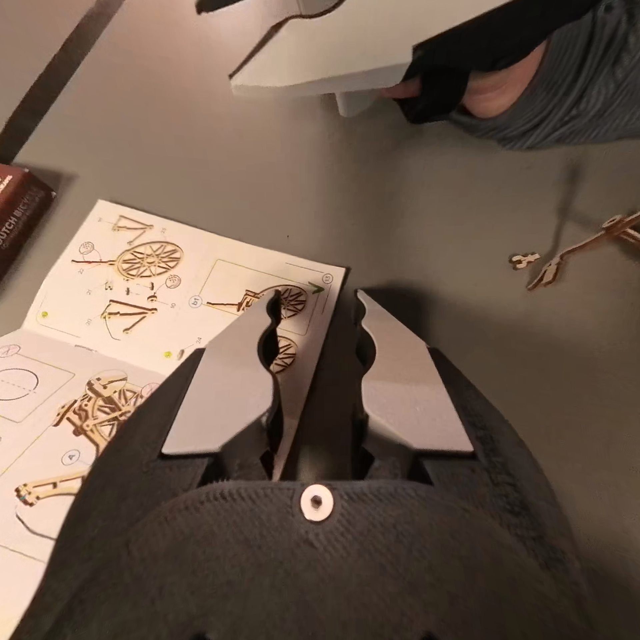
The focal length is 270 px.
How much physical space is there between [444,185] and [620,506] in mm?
190

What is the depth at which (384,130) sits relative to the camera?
18.9 cm

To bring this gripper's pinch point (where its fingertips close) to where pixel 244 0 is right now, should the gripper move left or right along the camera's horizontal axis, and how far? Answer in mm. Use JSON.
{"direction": "left", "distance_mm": 65}

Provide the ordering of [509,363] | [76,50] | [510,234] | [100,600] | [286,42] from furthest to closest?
[76,50]
[510,234]
[509,363]
[286,42]
[100,600]

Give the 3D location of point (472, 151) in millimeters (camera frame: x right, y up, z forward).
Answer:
(104, 115, 183)

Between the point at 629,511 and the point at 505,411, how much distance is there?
0.211 ft

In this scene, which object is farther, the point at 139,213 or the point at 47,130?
the point at 47,130

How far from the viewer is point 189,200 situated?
17.5 cm

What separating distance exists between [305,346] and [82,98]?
0.26 m

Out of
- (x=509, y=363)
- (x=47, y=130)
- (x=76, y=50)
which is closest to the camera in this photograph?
(x=509, y=363)

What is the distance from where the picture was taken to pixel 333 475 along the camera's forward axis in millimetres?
129

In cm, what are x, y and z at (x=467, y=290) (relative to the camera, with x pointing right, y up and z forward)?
(8.5, 1.7, 15.5)

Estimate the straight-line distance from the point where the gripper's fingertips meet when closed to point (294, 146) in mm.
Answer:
112

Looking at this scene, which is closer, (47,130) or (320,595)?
(320,595)

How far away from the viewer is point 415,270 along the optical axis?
0.16 m

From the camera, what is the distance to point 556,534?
0.05m

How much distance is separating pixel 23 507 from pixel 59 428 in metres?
0.03

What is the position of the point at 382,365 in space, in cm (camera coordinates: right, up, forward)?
(2.0, -1.5, 8.6)

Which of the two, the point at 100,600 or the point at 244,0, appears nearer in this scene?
the point at 100,600

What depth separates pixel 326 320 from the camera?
0.495ft

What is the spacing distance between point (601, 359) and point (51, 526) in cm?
26.5

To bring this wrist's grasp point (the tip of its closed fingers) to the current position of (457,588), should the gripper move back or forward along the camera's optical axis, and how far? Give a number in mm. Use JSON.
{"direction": "back", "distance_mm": 111}

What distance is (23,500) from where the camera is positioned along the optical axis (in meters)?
0.11

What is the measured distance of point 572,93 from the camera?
0.14 m

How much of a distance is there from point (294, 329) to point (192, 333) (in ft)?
0.19

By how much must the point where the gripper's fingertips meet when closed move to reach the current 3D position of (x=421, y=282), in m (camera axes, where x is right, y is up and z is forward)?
(0.059, 0.007, 0.005)

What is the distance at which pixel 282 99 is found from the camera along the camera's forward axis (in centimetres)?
19.9
